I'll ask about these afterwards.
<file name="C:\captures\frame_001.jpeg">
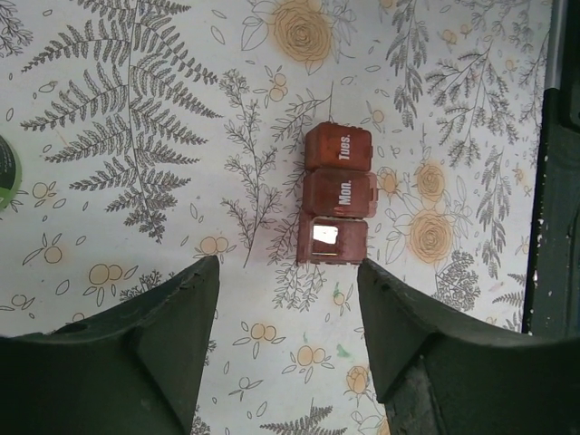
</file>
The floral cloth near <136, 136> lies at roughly 19.8 cm from the camera.
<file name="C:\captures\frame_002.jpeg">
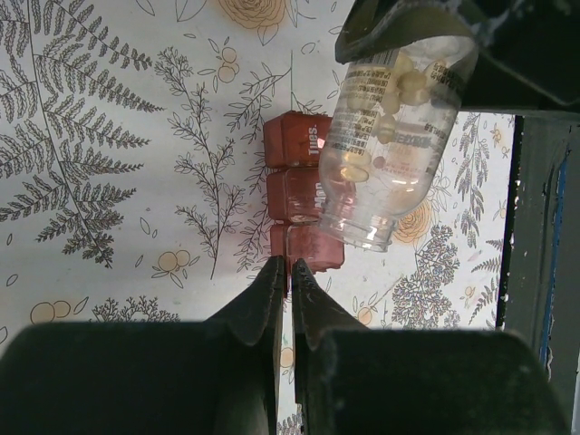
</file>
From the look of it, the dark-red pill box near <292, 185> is 17.7 cm from the camera.
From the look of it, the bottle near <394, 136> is 13.5 cm from the camera.
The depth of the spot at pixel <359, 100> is 13.8 cm.
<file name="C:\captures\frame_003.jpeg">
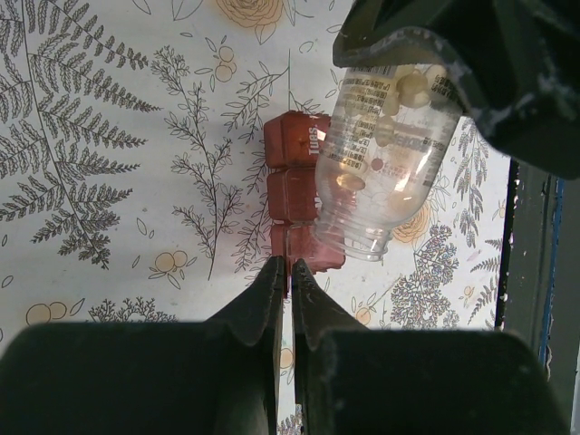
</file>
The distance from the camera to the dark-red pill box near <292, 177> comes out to 17.6 cm.
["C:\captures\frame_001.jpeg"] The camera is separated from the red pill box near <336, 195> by 21.1 cm.
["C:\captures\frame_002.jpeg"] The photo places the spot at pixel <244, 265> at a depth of 20.3 cm.
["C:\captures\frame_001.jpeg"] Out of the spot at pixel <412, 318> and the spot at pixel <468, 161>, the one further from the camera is the spot at pixel <468, 161>.
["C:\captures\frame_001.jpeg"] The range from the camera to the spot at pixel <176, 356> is 9.5 cm.
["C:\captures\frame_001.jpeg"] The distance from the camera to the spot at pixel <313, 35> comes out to 23.9 cm.
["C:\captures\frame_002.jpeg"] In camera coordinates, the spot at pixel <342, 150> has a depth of 14.3 cm.
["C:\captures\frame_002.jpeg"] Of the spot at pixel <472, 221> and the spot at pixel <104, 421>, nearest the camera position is the spot at pixel <104, 421>.
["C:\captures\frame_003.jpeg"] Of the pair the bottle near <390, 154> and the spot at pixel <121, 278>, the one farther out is the spot at pixel <121, 278>.
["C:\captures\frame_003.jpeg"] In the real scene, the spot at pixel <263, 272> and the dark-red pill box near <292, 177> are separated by 6.6 cm, point to point.
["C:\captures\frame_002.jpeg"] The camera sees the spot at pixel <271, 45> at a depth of 20.1 cm.
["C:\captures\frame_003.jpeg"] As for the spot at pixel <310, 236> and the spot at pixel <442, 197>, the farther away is the spot at pixel <442, 197>.
